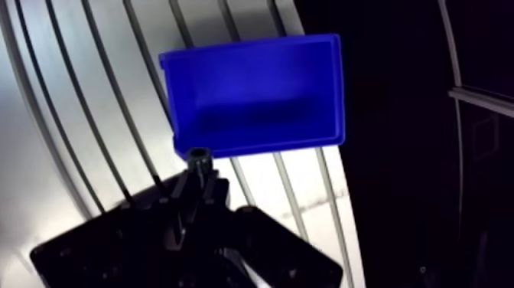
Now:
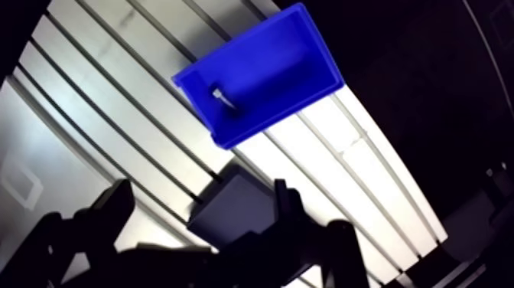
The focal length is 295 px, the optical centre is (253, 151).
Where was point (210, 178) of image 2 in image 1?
[152, 183]
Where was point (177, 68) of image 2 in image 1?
[168, 47]
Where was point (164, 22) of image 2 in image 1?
out of view
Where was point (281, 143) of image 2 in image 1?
[243, 176]
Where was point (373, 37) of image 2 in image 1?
[359, 103]
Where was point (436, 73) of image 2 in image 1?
[404, 160]
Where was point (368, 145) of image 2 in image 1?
[331, 211]
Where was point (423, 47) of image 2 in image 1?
[402, 131]
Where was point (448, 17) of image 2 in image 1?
[437, 112]
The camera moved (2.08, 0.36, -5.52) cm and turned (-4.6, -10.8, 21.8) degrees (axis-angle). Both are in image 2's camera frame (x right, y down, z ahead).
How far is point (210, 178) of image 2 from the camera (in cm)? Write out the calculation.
Same point in image 1: (152, 183)
Lens distortion: too large to triangulate
Depth by eye ≈ 42.6 cm
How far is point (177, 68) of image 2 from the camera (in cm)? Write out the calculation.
Same point in image 1: (168, 47)
Lens distortion: too large to triangulate
Depth by eye ≈ 36.1 cm
